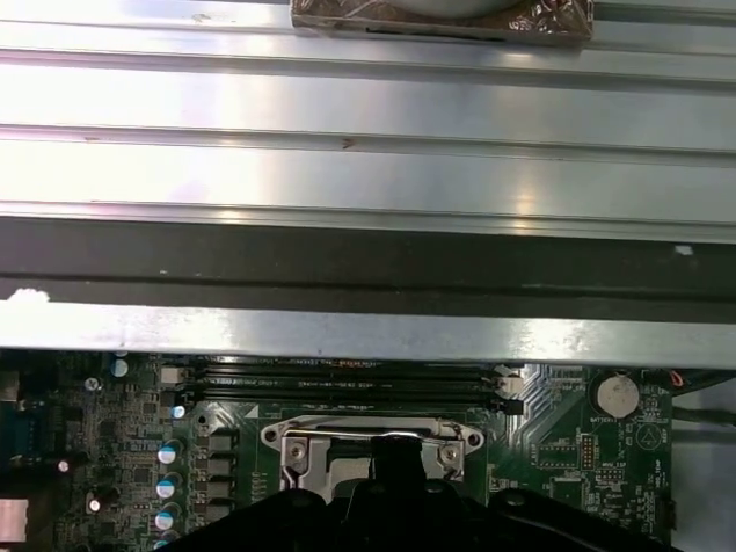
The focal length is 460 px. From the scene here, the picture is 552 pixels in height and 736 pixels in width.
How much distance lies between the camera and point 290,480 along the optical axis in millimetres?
203

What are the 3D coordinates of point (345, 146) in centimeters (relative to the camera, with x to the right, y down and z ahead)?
(-1.2, -7.0, 24.9)

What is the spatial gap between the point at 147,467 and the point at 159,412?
0.03 m

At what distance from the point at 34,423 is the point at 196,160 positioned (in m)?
0.15

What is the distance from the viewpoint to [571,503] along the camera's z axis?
21.4 centimetres

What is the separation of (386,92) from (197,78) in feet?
0.33

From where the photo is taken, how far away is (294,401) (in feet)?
0.69

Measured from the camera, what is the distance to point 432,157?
24.9 centimetres

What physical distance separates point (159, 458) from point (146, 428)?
0.049 ft

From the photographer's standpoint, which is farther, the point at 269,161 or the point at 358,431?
the point at 269,161

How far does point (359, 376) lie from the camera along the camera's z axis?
207 millimetres

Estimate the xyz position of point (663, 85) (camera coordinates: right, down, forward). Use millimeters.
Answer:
(163, -105, 253)

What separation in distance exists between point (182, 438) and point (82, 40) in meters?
0.21

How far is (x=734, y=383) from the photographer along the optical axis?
0.24 metres

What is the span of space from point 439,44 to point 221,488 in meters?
0.25

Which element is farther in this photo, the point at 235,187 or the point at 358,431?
the point at 235,187

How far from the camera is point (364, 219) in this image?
0.803ft

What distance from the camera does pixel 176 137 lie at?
24.3 centimetres

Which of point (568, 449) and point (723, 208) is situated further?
point (723, 208)

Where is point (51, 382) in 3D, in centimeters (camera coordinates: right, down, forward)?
(-14.4, 4.8, 20.5)

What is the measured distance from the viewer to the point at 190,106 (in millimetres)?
244
